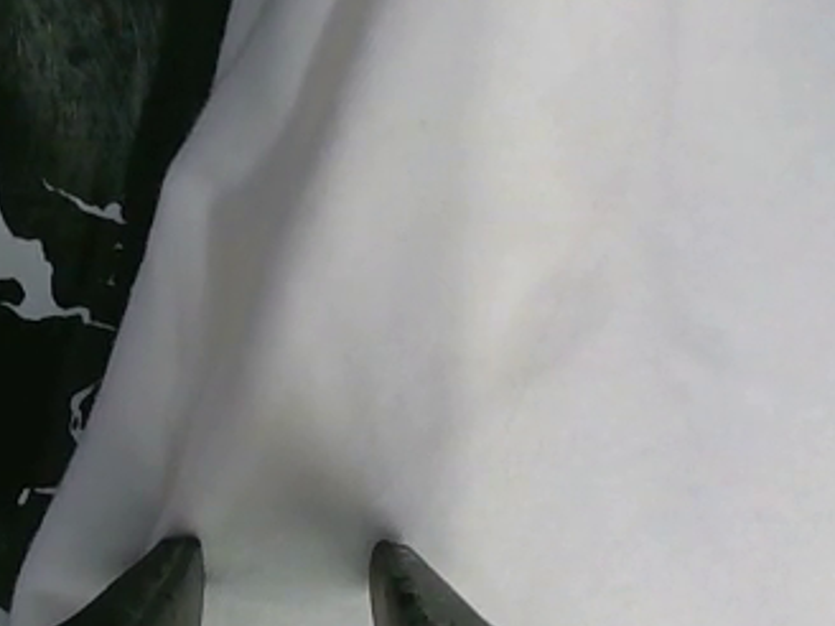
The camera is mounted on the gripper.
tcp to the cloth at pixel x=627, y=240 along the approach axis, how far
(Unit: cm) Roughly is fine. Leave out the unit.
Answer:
3
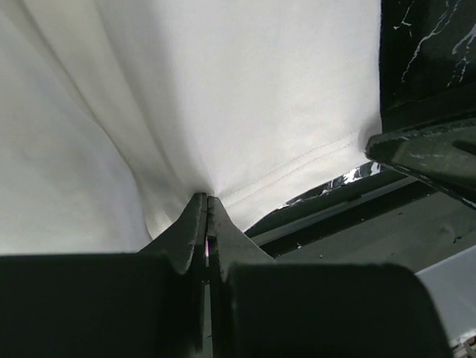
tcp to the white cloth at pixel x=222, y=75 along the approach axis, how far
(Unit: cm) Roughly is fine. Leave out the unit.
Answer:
2
